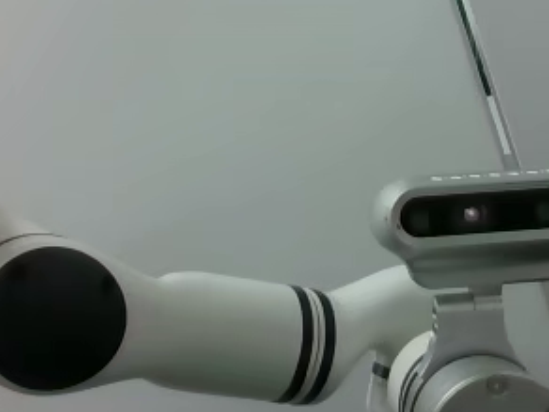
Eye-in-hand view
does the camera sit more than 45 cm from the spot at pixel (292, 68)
Yes
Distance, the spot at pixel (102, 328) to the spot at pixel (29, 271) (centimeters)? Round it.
4 cm
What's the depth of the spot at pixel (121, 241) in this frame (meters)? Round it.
0.71 m
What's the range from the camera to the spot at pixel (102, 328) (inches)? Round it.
18 in
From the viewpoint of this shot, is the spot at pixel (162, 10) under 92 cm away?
Yes
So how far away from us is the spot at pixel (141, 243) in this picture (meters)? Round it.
0.70 m
